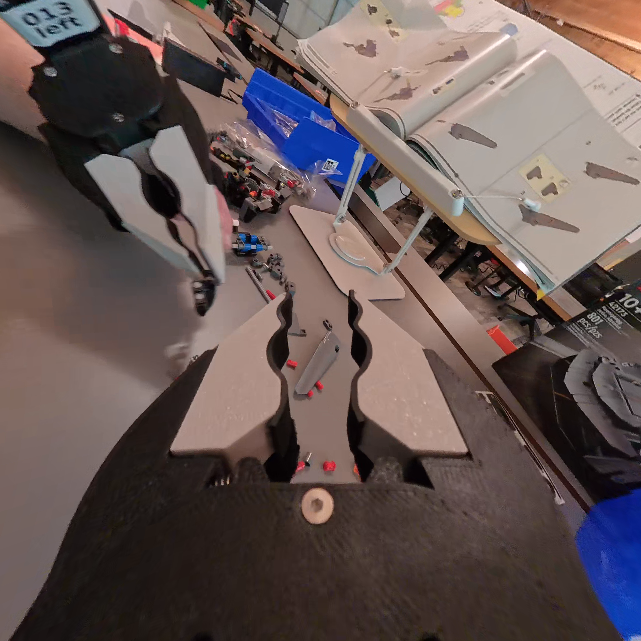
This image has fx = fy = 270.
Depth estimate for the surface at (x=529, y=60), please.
12.7in
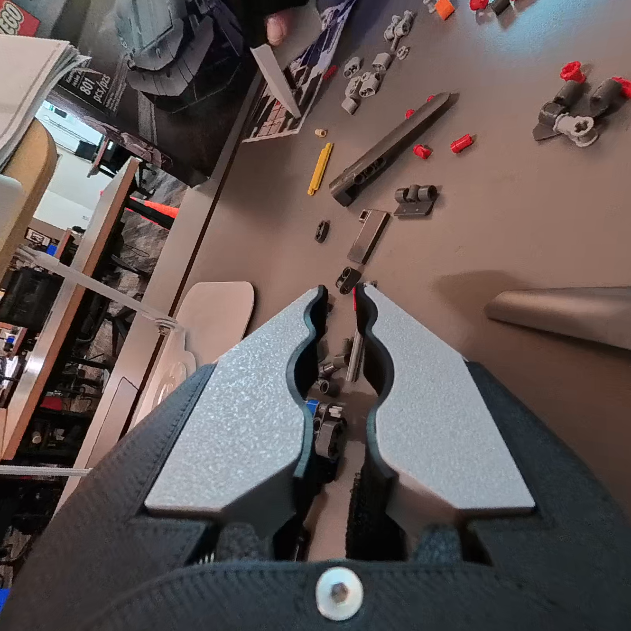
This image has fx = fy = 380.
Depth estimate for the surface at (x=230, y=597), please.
1.9in
